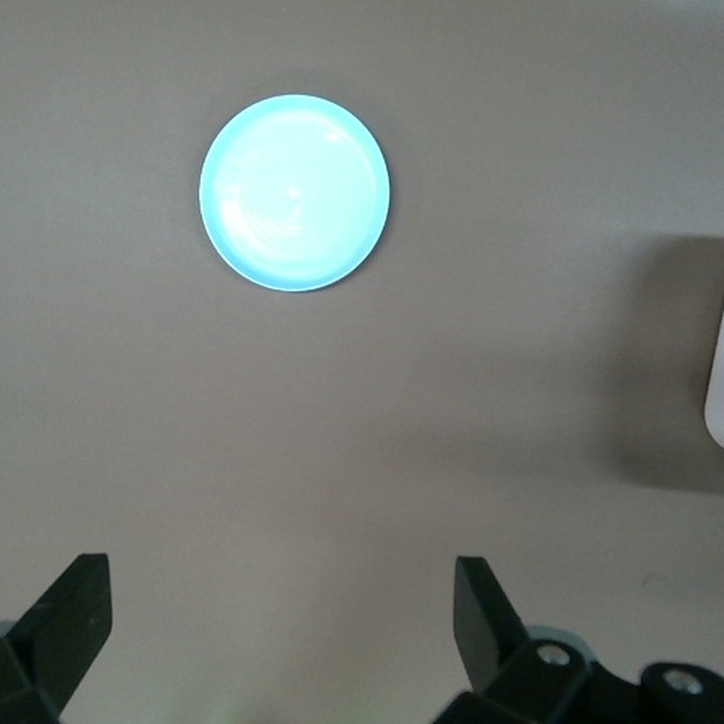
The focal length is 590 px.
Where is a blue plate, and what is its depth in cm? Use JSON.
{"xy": [294, 184], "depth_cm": 57.4}
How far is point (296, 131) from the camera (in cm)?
56.3
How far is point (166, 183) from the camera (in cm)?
58.8
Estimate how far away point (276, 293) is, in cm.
59.9
